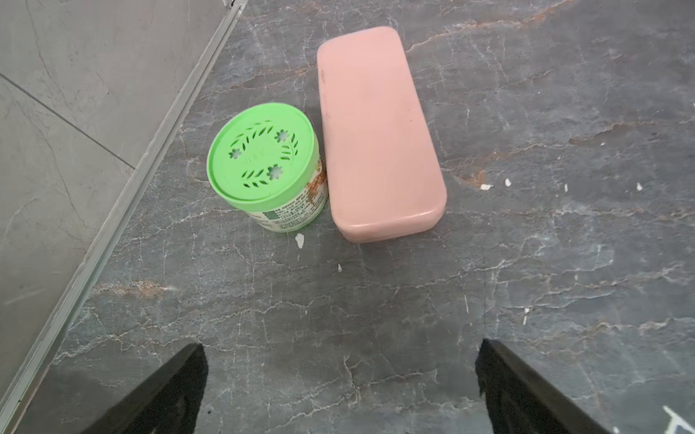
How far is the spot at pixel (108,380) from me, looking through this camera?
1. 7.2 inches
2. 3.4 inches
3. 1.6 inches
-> 1. 7.2 inches
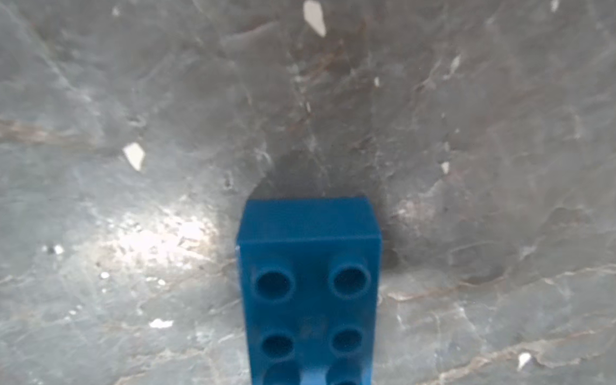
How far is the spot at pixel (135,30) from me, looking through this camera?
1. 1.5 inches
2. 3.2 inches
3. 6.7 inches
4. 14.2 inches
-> 2. 3.2 inches
